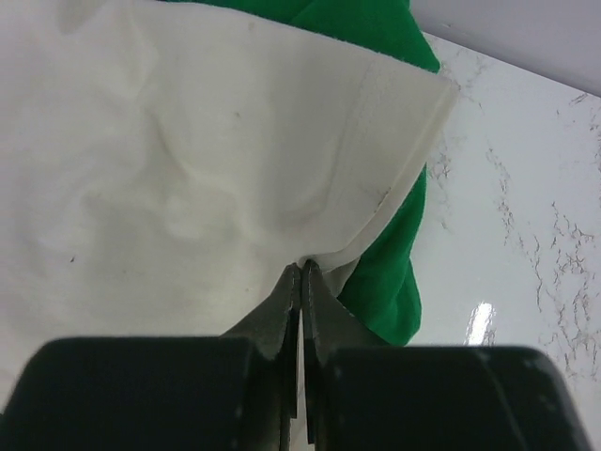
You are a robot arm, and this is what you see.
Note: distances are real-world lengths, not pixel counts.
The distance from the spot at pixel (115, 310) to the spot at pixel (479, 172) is 28.5 centimetres.
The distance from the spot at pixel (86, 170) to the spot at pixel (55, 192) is 1.5 centimetres.
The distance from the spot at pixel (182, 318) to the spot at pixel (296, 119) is 9.7 centimetres.
